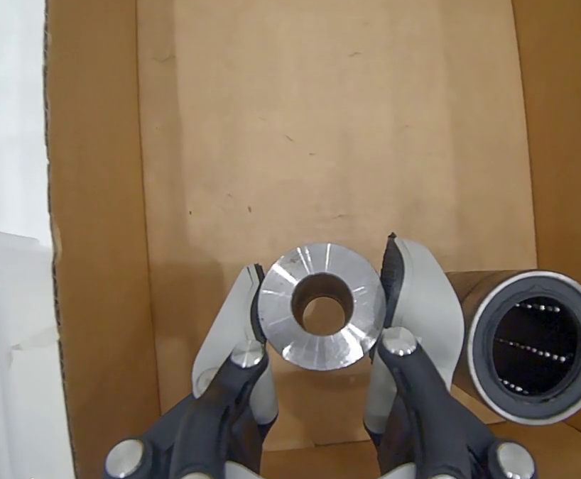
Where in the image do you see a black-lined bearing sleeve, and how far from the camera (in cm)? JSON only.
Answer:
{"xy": [538, 348], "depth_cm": 11.0}

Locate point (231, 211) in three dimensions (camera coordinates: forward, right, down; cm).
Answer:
(17.5, -3.0, -1.4)

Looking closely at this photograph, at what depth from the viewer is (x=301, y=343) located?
101mm

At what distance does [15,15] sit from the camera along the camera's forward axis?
19.1 cm

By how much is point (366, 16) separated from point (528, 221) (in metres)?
0.138

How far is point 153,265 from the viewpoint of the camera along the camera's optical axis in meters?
0.174

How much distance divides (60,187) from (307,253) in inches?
3.16

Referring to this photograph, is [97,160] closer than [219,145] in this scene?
Yes

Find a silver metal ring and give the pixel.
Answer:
(319,354)

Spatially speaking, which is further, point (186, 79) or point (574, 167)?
point (186, 79)

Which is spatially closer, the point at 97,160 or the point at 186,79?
the point at 97,160

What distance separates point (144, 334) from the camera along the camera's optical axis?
161mm

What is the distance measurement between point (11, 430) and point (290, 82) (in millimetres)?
225

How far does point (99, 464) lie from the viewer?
0.113 m

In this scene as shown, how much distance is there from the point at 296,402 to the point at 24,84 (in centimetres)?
21.2

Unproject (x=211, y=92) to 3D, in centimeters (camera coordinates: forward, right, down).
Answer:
(17.9, -3.9, -7.3)

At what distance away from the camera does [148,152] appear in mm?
178

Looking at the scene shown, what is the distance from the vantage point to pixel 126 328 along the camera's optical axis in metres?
0.146

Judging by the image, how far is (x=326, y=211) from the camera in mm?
173
